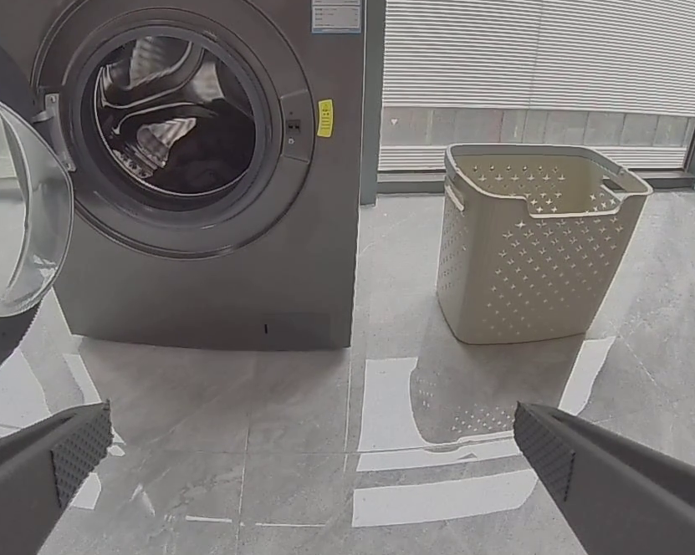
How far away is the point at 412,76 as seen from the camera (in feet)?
4.09

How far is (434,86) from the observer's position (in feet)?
4.20

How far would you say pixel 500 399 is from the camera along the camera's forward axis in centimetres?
80.0

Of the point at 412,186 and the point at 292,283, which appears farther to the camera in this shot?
the point at 412,186

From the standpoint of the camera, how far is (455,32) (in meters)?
1.17

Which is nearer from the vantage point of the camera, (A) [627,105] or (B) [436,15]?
(B) [436,15]

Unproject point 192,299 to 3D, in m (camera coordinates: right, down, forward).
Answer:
(-0.283, 0.046, 0.773)

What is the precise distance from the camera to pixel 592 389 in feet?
2.65

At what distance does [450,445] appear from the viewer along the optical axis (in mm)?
724

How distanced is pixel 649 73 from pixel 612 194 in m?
0.94

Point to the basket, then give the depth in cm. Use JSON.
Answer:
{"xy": [538, 244], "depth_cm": 75.0}

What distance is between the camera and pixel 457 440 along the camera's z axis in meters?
0.73

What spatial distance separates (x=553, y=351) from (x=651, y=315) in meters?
0.33

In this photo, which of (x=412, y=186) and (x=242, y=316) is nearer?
(x=242, y=316)

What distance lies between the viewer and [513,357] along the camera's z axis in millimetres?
883

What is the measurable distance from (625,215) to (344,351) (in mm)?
601

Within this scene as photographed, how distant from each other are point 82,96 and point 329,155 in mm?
389

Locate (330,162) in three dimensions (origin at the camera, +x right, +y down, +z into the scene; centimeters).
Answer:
(-2.4, -16.9, 62.4)
